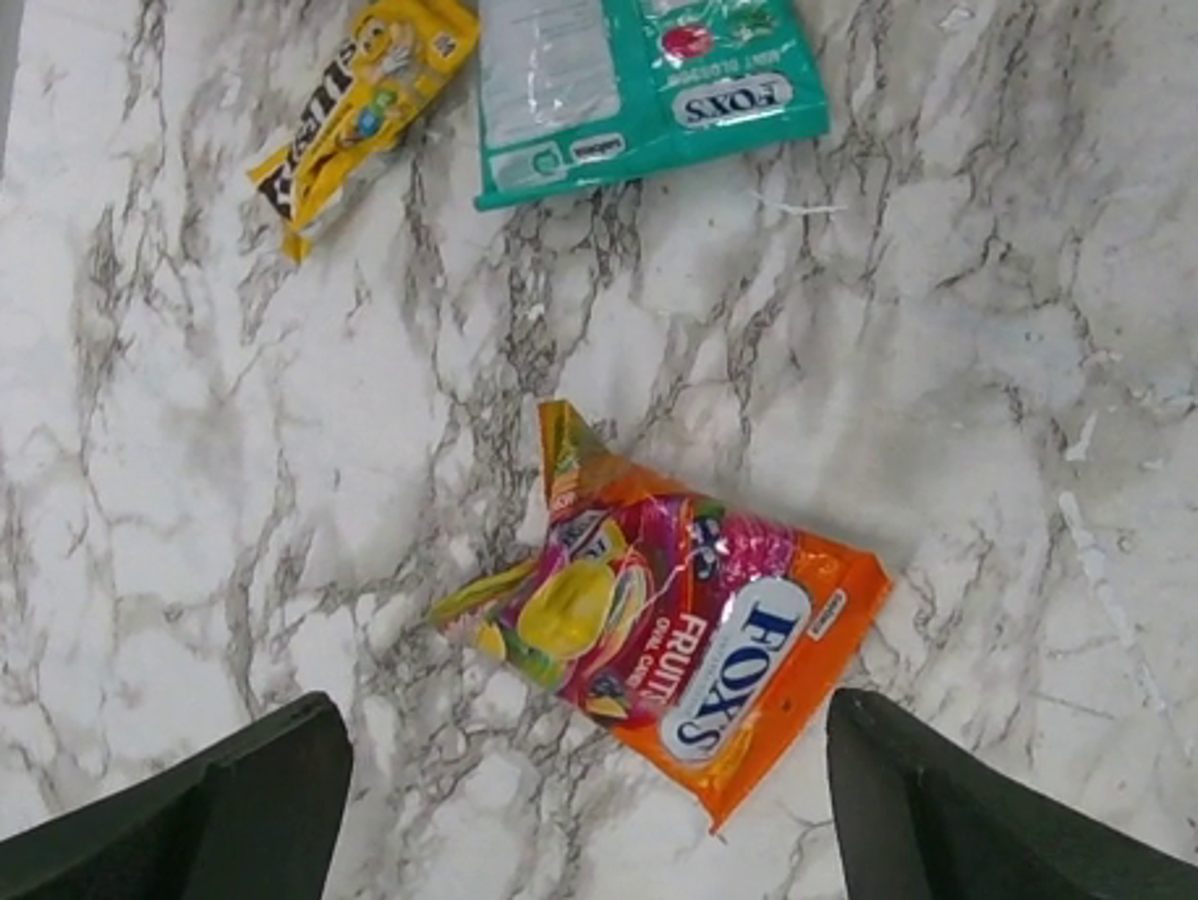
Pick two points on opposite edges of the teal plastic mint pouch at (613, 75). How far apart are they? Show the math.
Actual size ≈ 12.6 cm
Endpoints: (482, 75), (817, 75)
Size in the image = 817 − 482 = 335 px
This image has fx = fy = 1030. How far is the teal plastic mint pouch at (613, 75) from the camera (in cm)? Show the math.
Depth = focal length × actual size ÷ size in the image = 1030 × 12.6 ÷ 335 = 38.7 cm
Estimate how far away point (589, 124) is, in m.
0.384
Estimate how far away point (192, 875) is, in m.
0.096
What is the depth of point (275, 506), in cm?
49.7
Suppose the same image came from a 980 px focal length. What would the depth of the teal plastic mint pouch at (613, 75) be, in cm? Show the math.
Depth = focal length × actual size ÷ size in the image = 980 × 12.6 ÷ 335 = 36.9 cm
